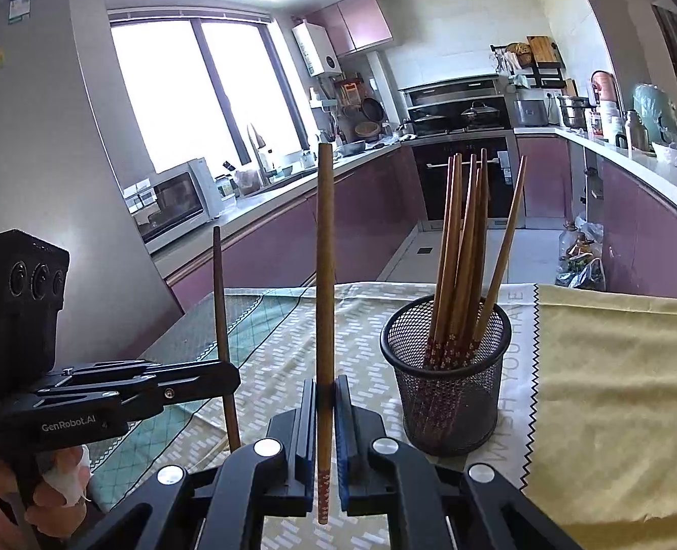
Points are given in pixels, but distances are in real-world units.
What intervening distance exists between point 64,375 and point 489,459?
296mm

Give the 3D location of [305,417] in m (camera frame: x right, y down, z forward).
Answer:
(-0.010, 0.043, 0.087)

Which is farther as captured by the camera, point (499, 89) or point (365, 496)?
point (499, 89)

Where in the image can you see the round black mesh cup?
(447, 376)

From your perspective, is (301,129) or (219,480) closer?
(219,480)

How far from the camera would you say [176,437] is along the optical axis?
0.926 feet

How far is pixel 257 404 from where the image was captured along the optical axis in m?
0.308

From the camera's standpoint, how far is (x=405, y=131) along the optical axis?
2.458 metres

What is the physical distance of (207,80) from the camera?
5.218 feet

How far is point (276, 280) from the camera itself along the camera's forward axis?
3.673 ft

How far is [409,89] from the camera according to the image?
7.849 ft

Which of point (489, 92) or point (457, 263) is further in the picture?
point (489, 92)

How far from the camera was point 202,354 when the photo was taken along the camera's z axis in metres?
0.431

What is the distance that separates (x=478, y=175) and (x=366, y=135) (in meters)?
2.713

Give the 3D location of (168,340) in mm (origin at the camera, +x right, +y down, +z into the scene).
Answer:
(-311, 114, 499)

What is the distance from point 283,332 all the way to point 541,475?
35.7 cm

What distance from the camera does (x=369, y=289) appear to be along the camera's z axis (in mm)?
445

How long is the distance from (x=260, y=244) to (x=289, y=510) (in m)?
1.046
